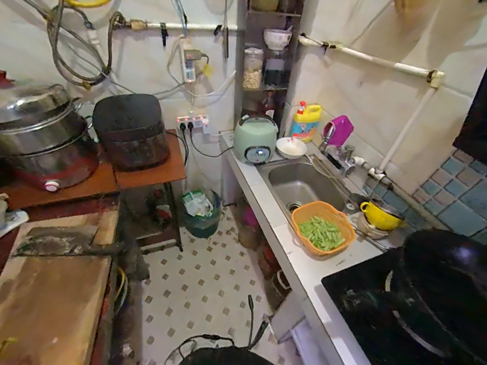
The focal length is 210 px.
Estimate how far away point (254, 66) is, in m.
0.988
